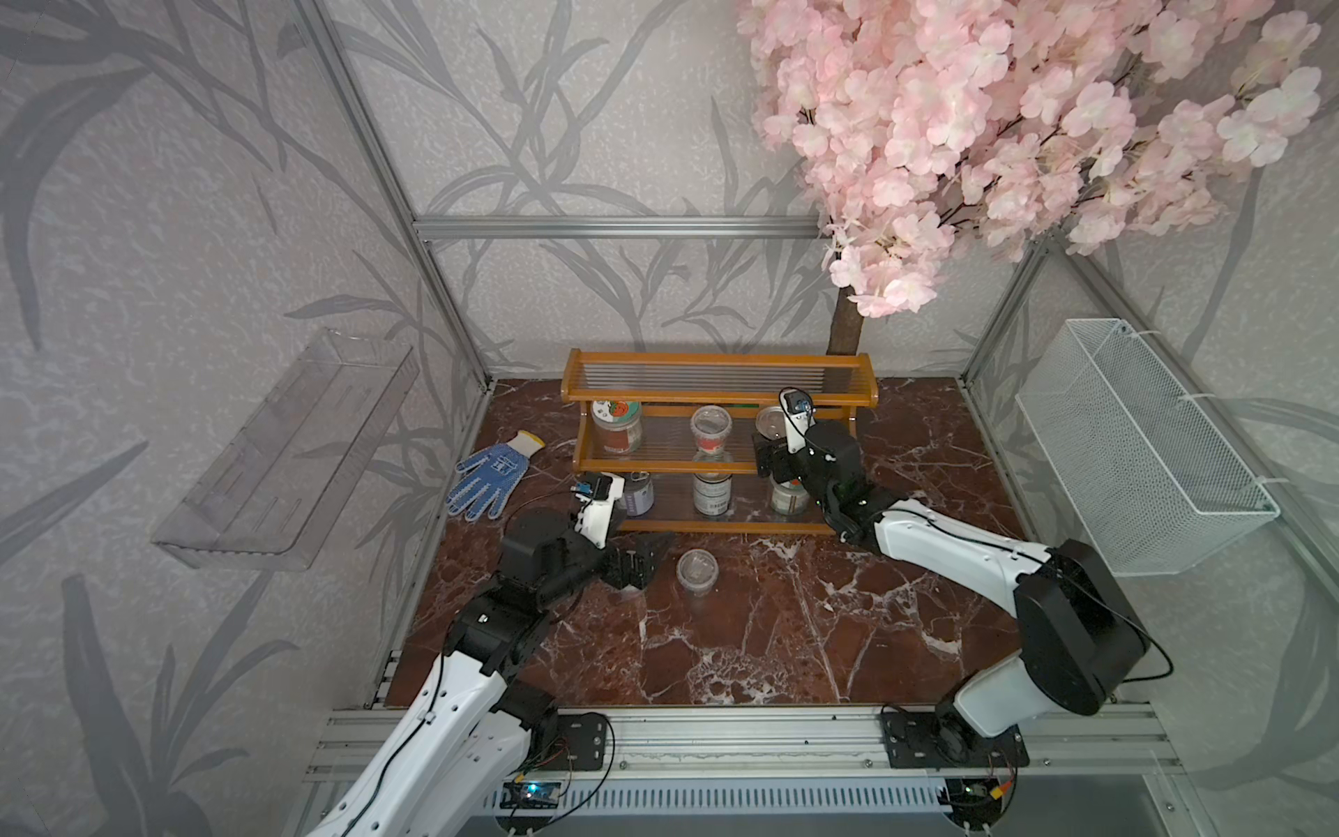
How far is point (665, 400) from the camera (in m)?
0.796
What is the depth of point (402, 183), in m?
0.901
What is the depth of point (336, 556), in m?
0.795
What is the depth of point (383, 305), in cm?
91.8
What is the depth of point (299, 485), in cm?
72.4
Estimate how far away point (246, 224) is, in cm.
64.0
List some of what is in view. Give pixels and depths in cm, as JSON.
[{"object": "clear seed jar", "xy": [698, 570], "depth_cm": 86.5}, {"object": "aluminium horizontal back bar", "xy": [434, 228], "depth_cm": 95.0}, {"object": "blue white work glove", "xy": [490, 475], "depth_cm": 105.5}, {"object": "pink blossom tree crown", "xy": [897, 171], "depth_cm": 51.6}, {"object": "jar with red green lid", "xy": [618, 423], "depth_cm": 84.3}, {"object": "brown tree trunk", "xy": [846, 330], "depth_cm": 90.3}]
